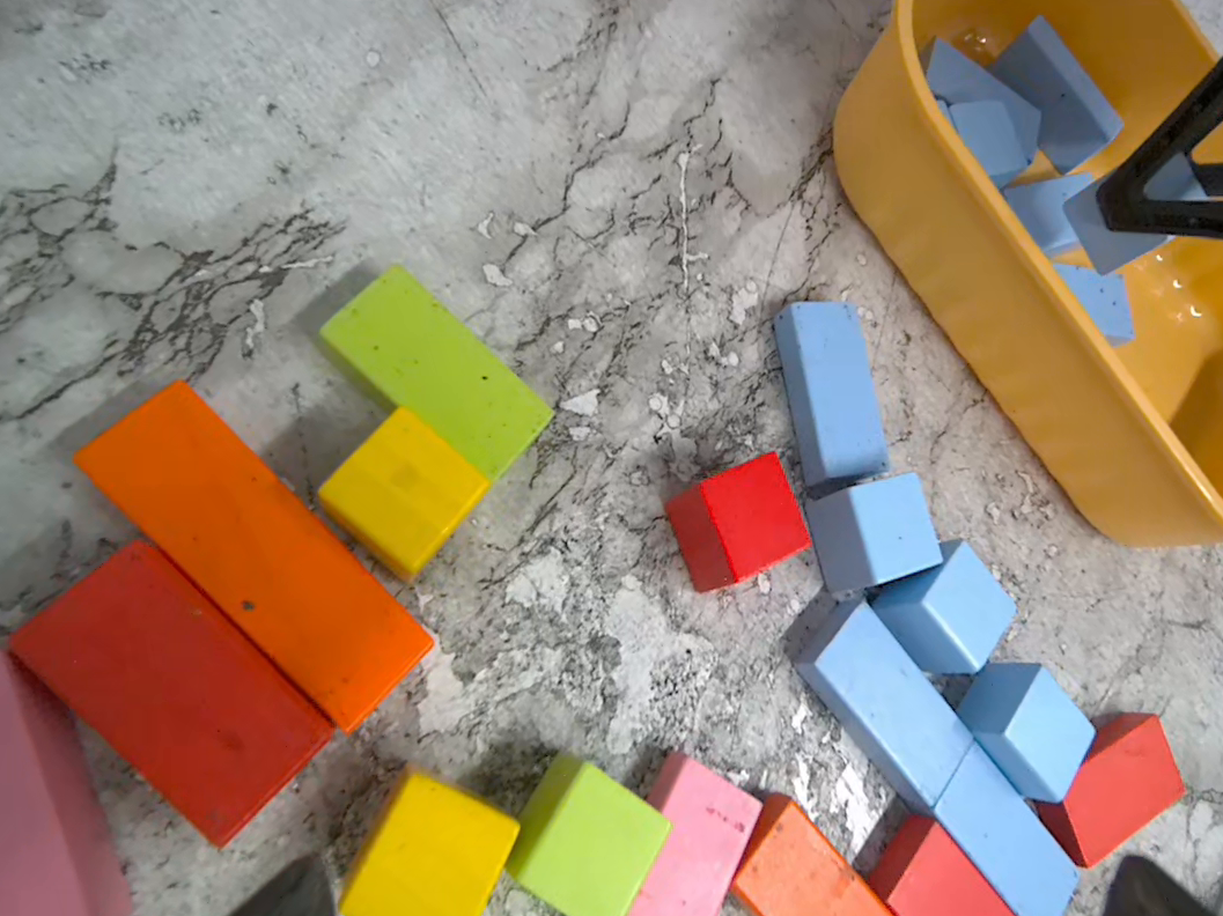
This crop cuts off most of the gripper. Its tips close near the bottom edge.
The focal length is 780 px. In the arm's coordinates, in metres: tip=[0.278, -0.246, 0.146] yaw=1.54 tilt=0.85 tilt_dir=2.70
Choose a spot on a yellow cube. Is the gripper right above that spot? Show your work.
Yellow cube: at (429, 866)
Where the gripper would land: (506, 787)
Offset right in the picture ≈ -0.022 m
Offset up in the picture ≈ -0.013 m
Picture right, in the arm's axes = (cos(yaw), sin(yaw)) = (cos(1.54), sin(1.54)) = (0.031, 1.000)
Picture up, in the arm's axes = (-sin(yaw), cos(yaw)) = (-1.000, 0.031)
Move = offset right · picture right + offset up · picture up = -0.022 · (0.031, 1.000) + (-0.013) · (-1.000, 0.031) = (0.012, -0.022) m
New position = tip + move = (0.278, -0.246) + (0.012, -0.022) = (0.290, -0.268) m
Distance to move = √(0.012² + (-0.022)²) = 0.025 m
Lined up (within 0.02 m)? 0.025 ≥ 0.02, so no
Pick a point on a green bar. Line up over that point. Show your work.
Green bar: at (414, 351)
Where the gripper would land: (506, 787)
Offset right in the picture ≈ -0.035 m
Offset up in the picture ≈ 0.106 m
Picture right, in the arm's axes = (cos(yaw), sin(yaw)) = (cos(1.54), sin(1.54)) = (0.031, 1.000)
Picture up, in the arm's axes = (-sin(yaw), cos(yaw)) = (-1.000, 0.031)
Move = offset right · picture right + offset up · picture up = -0.035 · (0.031, 1.000) + 0.106 · (-1.000, 0.031) = (-0.107, -0.032) m
New position = tip + move = (0.278, -0.246) + (-0.107, -0.032) = (0.171, -0.278) m
Distance to move = √((-0.107)² + (-0.032)²) = 0.112 m
Lined up before the move (within 0.02 m)? 0.112 ≥ 0.02, so no
